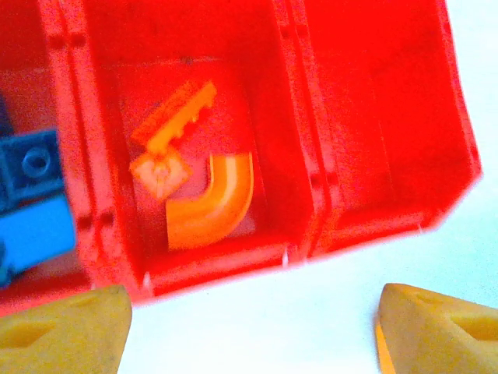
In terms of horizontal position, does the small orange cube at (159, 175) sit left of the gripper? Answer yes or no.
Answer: yes
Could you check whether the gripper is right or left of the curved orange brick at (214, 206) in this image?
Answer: right
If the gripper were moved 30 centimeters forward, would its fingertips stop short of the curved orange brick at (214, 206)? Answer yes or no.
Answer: no
